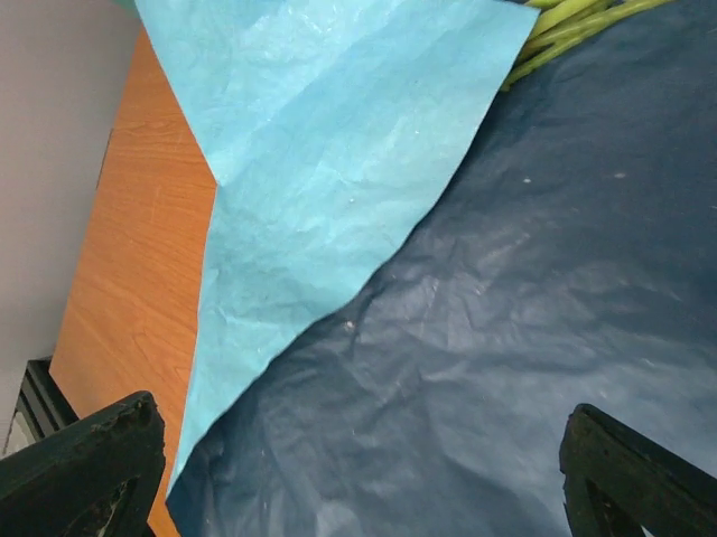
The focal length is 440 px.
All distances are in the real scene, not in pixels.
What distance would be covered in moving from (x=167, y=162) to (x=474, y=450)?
0.370 metres

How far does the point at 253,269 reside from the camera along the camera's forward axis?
0.911 feet

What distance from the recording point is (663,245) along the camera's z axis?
148mm

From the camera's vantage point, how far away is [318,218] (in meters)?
0.260

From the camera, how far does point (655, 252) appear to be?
0.491 feet

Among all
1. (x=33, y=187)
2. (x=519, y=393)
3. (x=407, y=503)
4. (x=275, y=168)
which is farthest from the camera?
(x=33, y=187)

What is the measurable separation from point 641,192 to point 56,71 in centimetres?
63.8

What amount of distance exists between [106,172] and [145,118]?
10.0cm

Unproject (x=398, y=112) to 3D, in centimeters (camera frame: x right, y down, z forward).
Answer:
(2.0, -7.9, 22.4)

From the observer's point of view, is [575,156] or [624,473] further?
[575,156]

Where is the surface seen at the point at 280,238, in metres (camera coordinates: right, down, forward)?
(-0.049, -0.017, 0.277)

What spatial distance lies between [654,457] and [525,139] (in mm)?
150

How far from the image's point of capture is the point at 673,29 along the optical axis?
0.519 ft

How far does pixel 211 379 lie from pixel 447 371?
138mm

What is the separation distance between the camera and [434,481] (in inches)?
7.63

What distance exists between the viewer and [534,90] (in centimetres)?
18.9

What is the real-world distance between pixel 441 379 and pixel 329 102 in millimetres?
171

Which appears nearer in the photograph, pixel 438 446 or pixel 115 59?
pixel 438 446

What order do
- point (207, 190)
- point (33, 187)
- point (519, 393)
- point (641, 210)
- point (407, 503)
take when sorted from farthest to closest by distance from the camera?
point (33, 187), point (207, 190), point (407, 503), point (519, 393), point (641, 210)

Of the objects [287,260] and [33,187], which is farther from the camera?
[33,187]

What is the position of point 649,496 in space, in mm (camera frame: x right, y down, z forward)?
(44, 35, 65)

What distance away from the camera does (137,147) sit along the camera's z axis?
0.466 metres

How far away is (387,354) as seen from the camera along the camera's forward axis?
0.221 meters
